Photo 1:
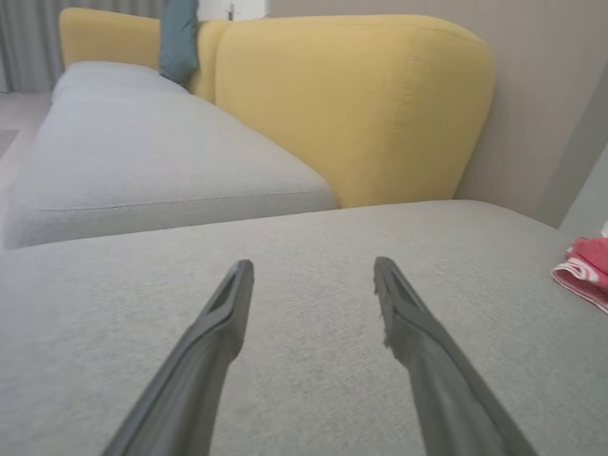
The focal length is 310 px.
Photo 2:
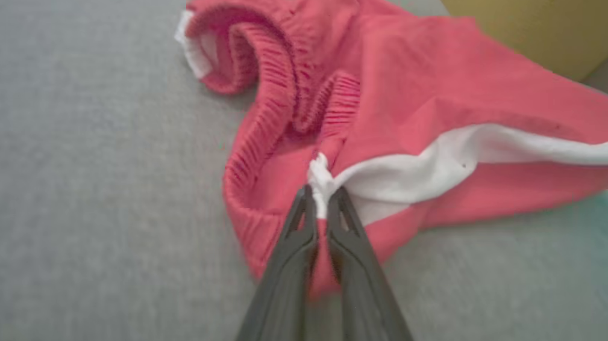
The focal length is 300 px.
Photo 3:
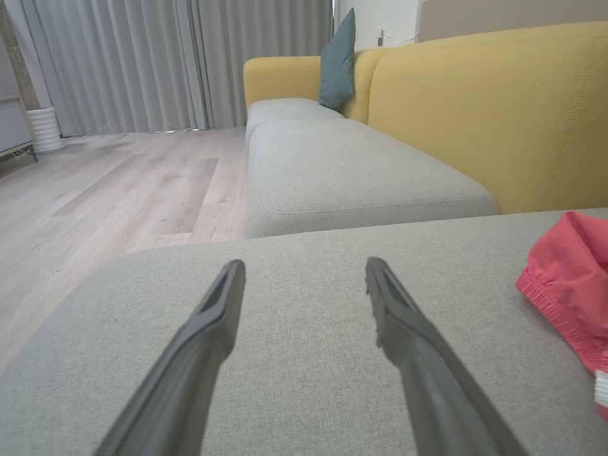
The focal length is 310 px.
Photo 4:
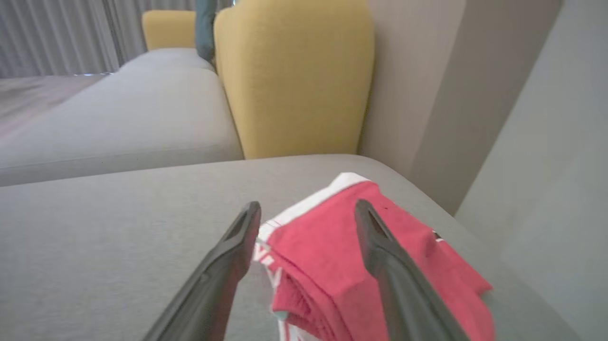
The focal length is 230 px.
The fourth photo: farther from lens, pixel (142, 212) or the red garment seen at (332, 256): pixel (142, 212)
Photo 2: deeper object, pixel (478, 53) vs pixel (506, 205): pixel (478, 53)
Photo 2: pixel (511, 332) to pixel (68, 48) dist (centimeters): 25
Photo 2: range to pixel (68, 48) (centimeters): 15
